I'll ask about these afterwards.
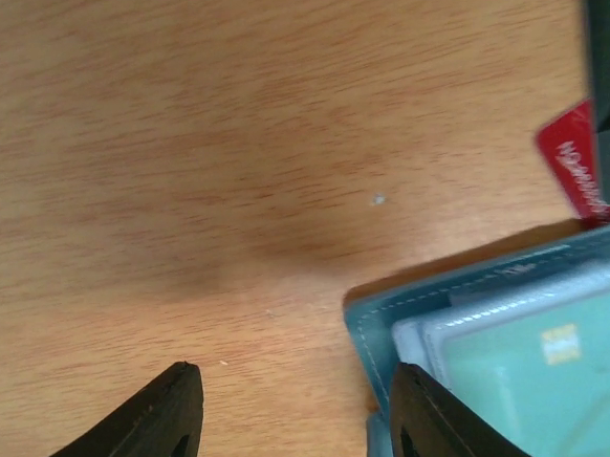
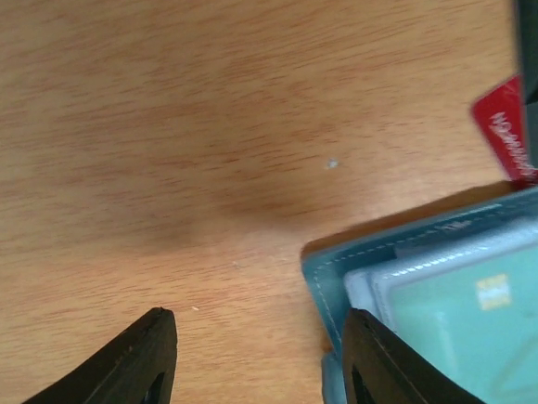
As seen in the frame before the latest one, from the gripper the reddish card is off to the right.
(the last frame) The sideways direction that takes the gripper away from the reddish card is left.
